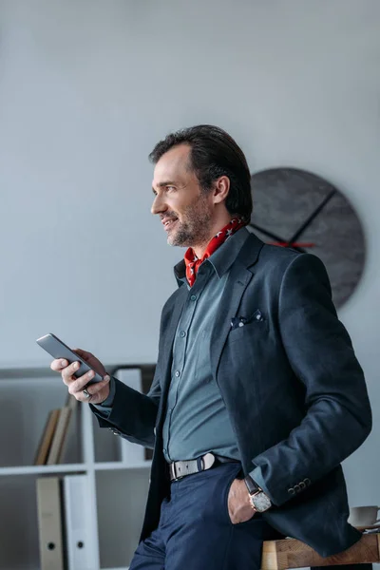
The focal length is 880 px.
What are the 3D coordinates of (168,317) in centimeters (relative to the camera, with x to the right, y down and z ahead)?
(-5, 8, 219)

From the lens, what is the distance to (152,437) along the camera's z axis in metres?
2.18

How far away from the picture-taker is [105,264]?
369 centimetres

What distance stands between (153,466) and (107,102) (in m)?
2.21

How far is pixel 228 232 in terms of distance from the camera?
83.0 inches

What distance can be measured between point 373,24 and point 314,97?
1.46 ft

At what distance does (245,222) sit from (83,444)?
1421mm

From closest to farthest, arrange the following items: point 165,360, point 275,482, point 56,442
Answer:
point 275,482 < point 165,360 < point 56,442

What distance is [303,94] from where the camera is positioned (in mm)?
3914

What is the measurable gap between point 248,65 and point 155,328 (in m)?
1.25

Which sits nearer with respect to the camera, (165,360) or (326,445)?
(326,445)

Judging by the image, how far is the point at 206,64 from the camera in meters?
3.89

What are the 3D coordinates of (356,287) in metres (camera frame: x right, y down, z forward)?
(0.71, 0.01, 3.76)

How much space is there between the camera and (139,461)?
3.21 meters

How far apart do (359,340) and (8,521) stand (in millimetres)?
1612

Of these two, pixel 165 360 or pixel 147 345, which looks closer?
pixel 165 360

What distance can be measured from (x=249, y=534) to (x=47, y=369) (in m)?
1.68

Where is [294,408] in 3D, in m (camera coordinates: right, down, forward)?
(0.21, 0.25, 1.78)

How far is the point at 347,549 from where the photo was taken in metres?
1.69

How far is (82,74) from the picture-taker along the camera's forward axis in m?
3.81

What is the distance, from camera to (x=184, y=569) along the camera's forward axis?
1.74 m

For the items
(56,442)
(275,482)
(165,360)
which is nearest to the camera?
(275,482)

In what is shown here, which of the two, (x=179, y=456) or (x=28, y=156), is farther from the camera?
(x=28, y=156)
